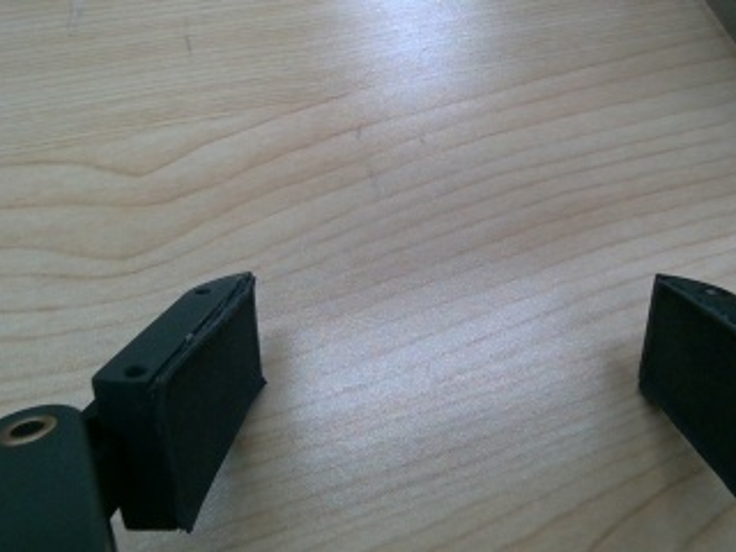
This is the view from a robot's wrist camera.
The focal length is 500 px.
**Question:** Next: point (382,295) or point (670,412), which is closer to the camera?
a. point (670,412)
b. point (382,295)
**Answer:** a

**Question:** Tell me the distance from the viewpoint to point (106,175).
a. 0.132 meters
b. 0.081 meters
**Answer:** a

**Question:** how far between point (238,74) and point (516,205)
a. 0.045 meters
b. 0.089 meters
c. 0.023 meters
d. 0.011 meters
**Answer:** b

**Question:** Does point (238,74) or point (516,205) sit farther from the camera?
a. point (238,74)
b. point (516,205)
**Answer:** a

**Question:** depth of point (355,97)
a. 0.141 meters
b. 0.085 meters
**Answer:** a

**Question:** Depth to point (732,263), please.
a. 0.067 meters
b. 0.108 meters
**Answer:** b

